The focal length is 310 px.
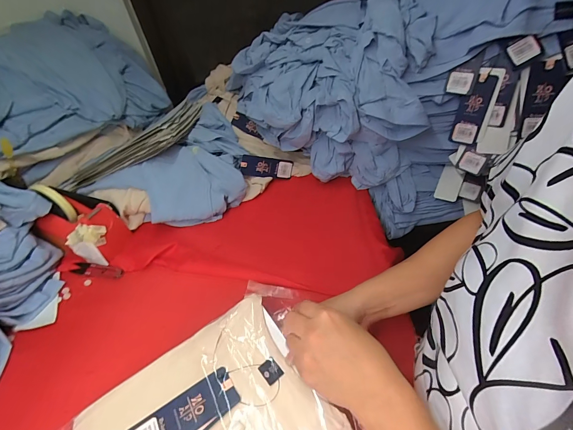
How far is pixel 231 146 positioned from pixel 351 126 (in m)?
0.272

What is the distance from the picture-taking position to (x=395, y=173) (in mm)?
642

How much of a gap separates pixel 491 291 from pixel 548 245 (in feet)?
0.165

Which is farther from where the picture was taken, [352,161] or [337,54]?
[352,161]

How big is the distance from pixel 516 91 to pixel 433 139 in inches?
5.97

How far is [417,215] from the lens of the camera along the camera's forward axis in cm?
69.5

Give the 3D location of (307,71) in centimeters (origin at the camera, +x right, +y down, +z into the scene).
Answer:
(3.9, -26.3, 56.3)

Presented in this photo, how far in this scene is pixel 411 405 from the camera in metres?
0.253

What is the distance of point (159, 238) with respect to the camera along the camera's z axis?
0.573 m

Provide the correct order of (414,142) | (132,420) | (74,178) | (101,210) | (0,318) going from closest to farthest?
(132,420) < (0,318) < (101,210) < (414,142) < (74,178)

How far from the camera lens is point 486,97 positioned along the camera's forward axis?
50.4 cm

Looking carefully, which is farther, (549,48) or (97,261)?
(97,261)

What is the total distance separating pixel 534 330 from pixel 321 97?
467 mm

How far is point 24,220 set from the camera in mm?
505

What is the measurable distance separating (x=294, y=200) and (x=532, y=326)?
0.485 metres

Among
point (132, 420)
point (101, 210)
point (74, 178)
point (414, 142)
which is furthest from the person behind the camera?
point (74, 178)

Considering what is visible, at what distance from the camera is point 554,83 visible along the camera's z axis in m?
0.472

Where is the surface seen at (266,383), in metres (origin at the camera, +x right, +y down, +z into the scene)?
(-0.023, 0.192, 0.349)

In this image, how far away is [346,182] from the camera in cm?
67.9

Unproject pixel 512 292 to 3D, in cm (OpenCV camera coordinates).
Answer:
(16.3, 5.6, 22.1)

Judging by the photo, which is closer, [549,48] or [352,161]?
[549,48]

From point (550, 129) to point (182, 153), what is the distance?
0.587 m

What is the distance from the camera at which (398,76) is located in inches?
20.18
